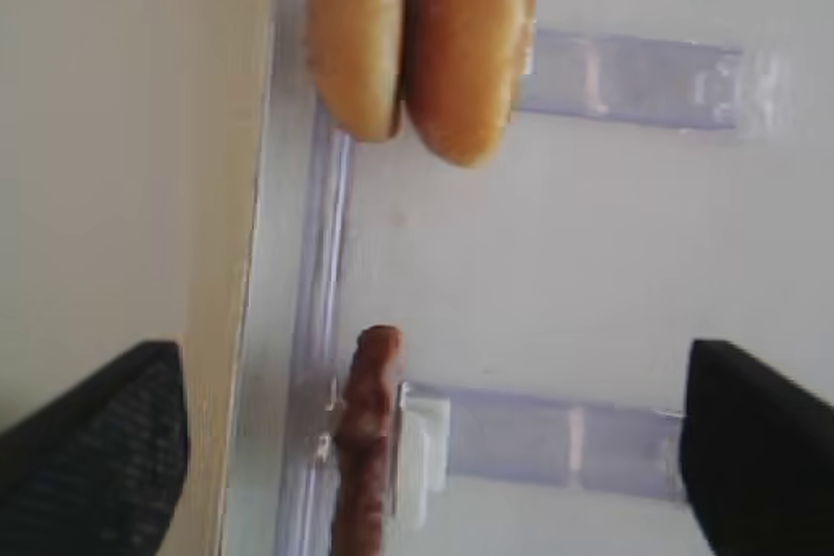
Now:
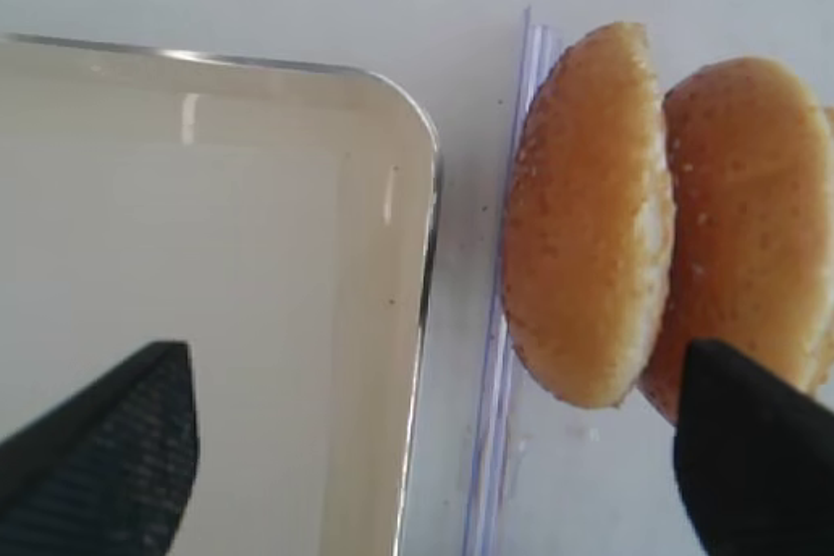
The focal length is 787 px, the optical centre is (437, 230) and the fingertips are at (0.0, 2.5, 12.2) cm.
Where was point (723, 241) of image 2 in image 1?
out of view
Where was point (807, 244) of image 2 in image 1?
out of view
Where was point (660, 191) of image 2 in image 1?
out of view
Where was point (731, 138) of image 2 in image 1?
out of view
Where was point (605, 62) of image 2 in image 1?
out of view
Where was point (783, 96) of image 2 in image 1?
out of view
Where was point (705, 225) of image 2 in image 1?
out of view
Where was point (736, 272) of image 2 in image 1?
[453, 3]
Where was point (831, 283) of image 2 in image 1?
[515, 7]
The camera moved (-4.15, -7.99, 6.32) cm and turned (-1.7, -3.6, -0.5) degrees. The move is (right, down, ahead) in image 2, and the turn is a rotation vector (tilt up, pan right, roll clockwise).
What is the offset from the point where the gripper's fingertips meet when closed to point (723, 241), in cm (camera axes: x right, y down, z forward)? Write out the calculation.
In image 1: out of view, so can't triangulate
Estimated depth: about 16.4 cm
Right of the camera = (x - centre x) * depth / focal length = (723 - 437) * 16.4 / 787 = 6.0 cm
Down from the camera = (y - centre y) * depth / focal length = (241 - 230) * 16.4 / 787 = 0.2 cm
From the fingertips = (right, down, depth) - fingertips = (6.0, 0.2, 16.4) - (0.0, 2.5, 12.2) = (6.0, -2.3, 4.2) cm
Between the fingers? no
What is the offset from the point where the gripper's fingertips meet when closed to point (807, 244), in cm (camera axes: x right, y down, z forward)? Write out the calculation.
In image 1: out of view, so can't triangulate
Estimated depth: about 15.5 cm
Right of the camera = (x - centre x) * depth / focal length = (807 - 437) * 15.5 / 787 = 7.3 cm
Down from the camera = (y - centre y) * depth / focal length = (244 - 230) * 15.5 / 787 = 0.3 cm
From the fingertips = (right, down, depth) - fingertips = (7.3, 0.3, 15.5) - (0.0, 2.5, 12.2) = (7.3, -2.2, 3.3) cm
Between the fingers? no
